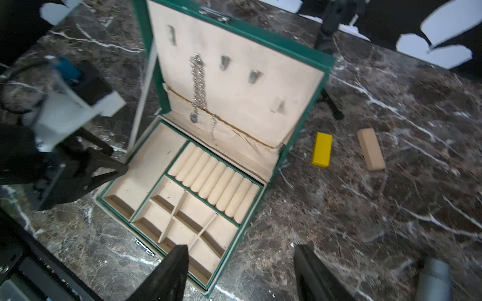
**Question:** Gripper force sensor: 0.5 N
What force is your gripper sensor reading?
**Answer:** 0.5 N

**Question:** What's the distance to the tan wooden block at (370, 152) from the camera position, in inches?
**Answer:** 12.6

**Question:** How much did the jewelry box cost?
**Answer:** I can't tell that from the photo.

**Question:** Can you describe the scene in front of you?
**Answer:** An open jewelry box with a green exterior and a cream lining sits on a dark, marbled surface with pale veins. A chain hangs inside its raised lid, and its base has padded rolls and several compartments. Small blocks lie on the surface nearby, and dark robotic equipment is visible at the left.

**Question:** Say whether the tan wooden block at (370, 152) is left of the gripper. Write 1 for yes and 0 for no.
**Answer:** 0

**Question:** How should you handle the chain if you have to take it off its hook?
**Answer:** Lift it gently, without snagging or pulling.

**Question:** How far is the fingertip position from the yellow block at (322, 148), in inches?
**Answer:** 11.3

